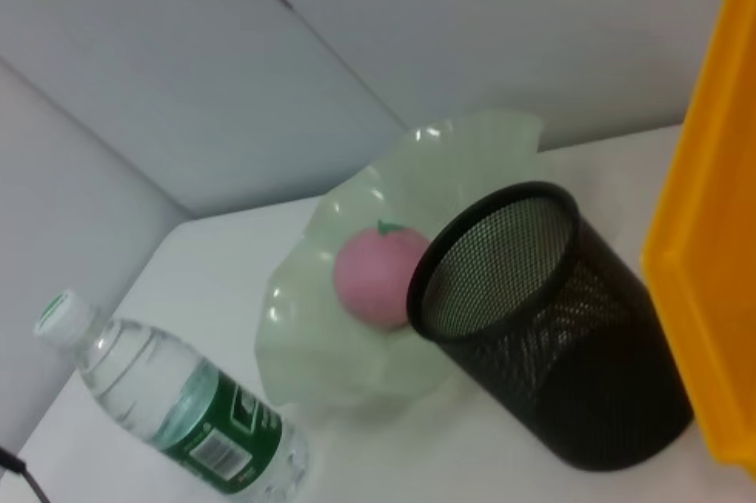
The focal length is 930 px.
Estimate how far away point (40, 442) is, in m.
0.898
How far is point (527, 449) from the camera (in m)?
0.445
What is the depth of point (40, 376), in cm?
95.7
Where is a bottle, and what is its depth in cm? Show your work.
Location: (183, 406)
Opposite edges: (43, 310), (302, 485)
Apparent size = √((302 − 43)² + (485 − 310)²) = 313 px
True size ≈ 18.3 cm
Depth = focal length × true size / apparent size = 930 × 18.3 / 313 = 54.4 cm
